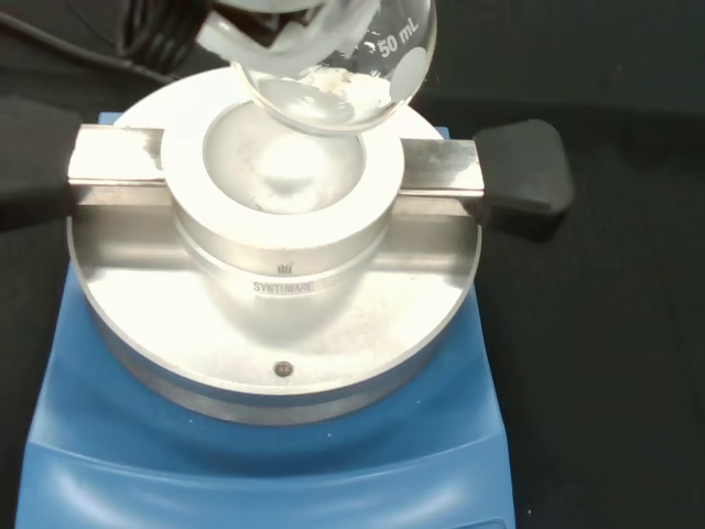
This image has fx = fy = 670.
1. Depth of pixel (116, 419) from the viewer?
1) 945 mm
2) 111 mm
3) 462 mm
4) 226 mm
4) 226 mm
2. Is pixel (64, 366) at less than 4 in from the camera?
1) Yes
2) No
2) No
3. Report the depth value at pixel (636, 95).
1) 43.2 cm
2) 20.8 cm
1) 43.2 cm
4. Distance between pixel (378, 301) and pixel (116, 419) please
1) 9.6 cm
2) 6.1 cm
1) 9.6 cm
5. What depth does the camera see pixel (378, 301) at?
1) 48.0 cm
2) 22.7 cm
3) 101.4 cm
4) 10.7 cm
2) 22.7 cm
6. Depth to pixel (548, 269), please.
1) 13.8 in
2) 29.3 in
1) 13.8 in
